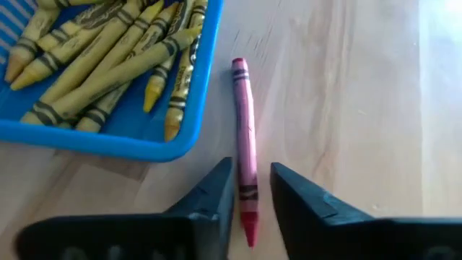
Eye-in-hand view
> In screen terms, is the blue basket at (x=132, y=125) up or down from the red crayon at (x=241, y=79)?
down
> Which way do you shift the gripper sideways to widen the gap between it and the blue basket at (x=132, y=125)?
right
> Moving the blue basket at (x=132, y=125) horizontally to reach the red crayon at (x=241, y=79): right or left?
right
> Advancing 2 in: do the gripper fingertips pass the red crayon at (x=241, y=79)? Yes or no?
yes
